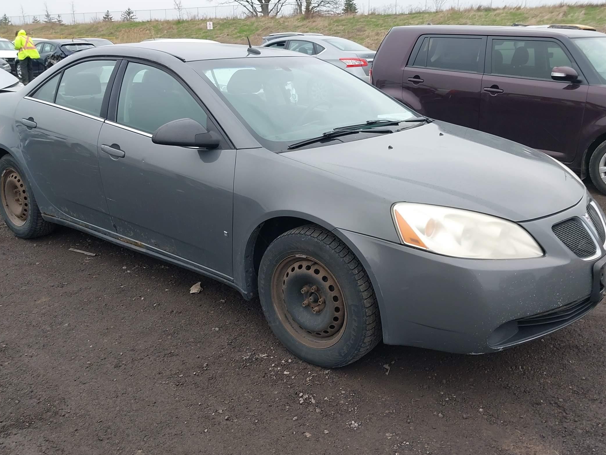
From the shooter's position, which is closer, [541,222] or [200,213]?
[541,222]

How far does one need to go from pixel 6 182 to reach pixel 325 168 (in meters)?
3.39

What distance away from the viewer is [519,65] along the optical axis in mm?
6876

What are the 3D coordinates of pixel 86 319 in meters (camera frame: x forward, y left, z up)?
(3.70, 1.39, -0.59)

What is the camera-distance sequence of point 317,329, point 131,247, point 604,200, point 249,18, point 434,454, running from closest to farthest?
point 434,454, point 317,329, point 131,247, point 604,200, point 249,18

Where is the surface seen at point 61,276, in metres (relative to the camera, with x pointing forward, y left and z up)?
(4.35, 1.82, -0.37)

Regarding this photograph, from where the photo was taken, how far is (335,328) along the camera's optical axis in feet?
9.92

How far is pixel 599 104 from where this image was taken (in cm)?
622

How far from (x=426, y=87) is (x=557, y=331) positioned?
461 centimetres

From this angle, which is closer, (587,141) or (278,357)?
(278,357)

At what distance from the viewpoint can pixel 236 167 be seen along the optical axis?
3.21m

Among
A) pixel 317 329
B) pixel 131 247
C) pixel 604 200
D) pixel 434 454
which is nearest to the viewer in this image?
pixel 434 454

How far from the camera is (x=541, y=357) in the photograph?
3231mm

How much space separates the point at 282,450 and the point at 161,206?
5.64 feet

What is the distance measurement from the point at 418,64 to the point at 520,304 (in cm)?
554

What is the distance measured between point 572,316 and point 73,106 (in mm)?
3549

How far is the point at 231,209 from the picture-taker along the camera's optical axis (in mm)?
3235

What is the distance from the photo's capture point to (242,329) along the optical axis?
357 cm

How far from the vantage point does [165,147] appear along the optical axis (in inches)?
139

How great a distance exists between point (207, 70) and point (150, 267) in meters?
1.65

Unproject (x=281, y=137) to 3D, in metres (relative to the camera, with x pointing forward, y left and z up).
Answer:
(3.30, 0.12, 0.51)

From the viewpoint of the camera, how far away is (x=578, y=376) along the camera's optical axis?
120 inches
